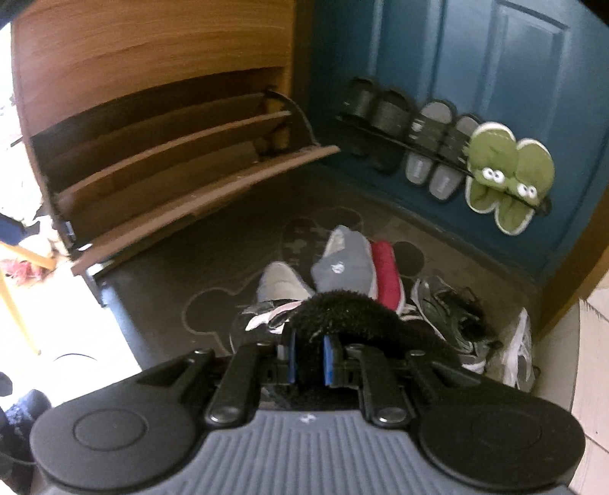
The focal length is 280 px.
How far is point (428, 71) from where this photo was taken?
0.586m

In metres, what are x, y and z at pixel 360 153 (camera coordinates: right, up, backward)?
(0.173, 0.358, -0.857)

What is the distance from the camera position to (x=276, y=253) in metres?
0.666

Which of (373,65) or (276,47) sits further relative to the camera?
(373,65)

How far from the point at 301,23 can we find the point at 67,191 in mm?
773

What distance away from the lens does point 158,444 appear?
42 mm

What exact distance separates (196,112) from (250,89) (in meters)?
0.190

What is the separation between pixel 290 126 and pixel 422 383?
0.718m

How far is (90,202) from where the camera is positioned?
43.6cm

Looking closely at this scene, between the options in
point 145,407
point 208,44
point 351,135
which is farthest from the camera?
point 351,135

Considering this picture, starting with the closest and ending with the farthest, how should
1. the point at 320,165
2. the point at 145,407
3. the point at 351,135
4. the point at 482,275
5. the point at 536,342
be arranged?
the point at 145,407 < the point at 536,342 < the point at 482,275 < the point at 351,135 < the point at 320,165

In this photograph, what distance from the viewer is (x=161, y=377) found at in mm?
70

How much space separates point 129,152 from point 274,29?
42.1cm

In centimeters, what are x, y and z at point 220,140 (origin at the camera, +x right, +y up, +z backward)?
(-19.7, 28.1, -58.0)

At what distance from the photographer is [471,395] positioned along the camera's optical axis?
5.7cm

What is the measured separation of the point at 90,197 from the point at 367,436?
577 mm

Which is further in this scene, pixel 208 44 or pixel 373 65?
pixel 373 65

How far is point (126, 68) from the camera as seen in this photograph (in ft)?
1.046

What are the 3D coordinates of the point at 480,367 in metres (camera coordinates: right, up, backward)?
(0.305, -0.180, -0.407)

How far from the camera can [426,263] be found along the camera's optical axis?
26.48 inches

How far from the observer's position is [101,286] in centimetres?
54.8

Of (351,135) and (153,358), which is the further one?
(351,135)

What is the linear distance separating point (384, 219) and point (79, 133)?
80.5 cm
